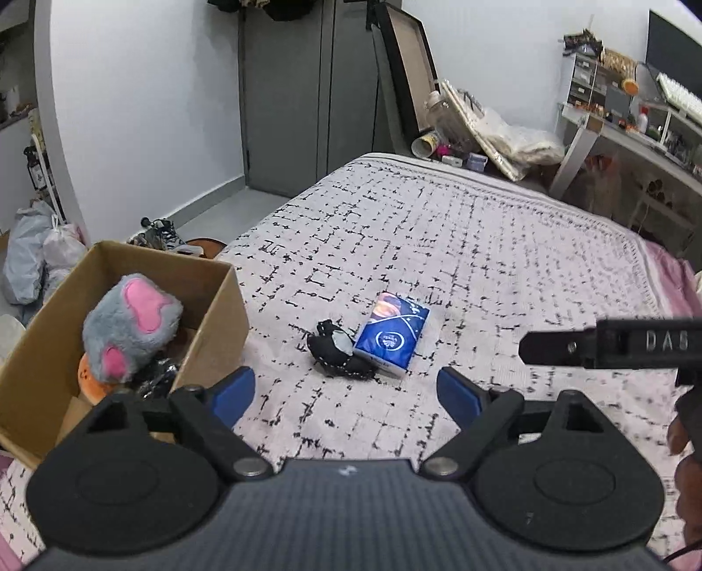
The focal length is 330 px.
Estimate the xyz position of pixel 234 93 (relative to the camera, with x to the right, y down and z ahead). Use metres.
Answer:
(-0.551, -0.974, 1.315)

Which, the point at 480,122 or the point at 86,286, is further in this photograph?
the point at 480,122

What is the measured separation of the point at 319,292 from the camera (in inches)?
14.05

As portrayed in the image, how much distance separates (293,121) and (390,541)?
156.2 centimetres

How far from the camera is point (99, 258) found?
24.5cm

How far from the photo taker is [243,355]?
298 millimetres

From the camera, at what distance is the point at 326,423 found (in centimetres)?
24.7

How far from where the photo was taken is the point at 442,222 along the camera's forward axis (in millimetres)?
496

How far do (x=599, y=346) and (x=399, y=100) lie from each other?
859 millimetres

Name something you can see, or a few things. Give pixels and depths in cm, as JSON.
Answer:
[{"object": "bed", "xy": [461, 246], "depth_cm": 44.8}, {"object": "grey-pink plush", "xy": [132, 325], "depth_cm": 20.7}, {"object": "blue tissue pack", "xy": [391, 336], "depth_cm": 29.6}]

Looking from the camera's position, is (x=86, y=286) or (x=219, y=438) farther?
(x=86, y=286)

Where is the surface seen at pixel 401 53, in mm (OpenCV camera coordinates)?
(146, -647, 703)

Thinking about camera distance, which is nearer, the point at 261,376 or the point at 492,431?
the point at 492,431

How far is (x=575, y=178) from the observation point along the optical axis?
82.6cm

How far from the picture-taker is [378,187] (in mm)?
571

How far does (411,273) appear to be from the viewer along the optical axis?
0.39 m

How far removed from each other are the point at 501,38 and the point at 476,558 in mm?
1279

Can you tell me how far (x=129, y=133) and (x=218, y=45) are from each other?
0.58 metres
